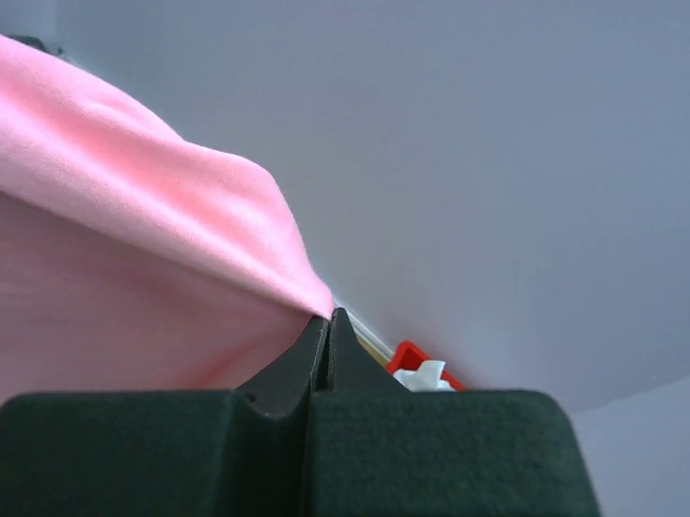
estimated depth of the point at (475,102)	54 centimetres
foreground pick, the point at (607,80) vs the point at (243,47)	the point at (607,80)
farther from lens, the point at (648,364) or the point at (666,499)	the point at (648,364)
